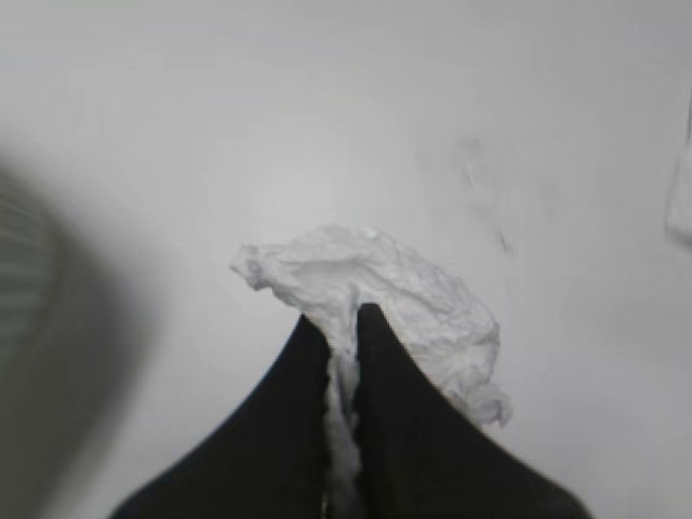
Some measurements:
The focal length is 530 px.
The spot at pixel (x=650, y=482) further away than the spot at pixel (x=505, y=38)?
No.
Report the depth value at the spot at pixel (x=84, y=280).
23.1 cm.
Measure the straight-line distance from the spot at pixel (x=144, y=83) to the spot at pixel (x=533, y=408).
22.1 cm.
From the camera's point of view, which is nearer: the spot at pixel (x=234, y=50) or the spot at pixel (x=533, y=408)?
The spot at pixel (x=533, y=408).
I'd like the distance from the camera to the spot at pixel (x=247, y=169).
23.7 cm.
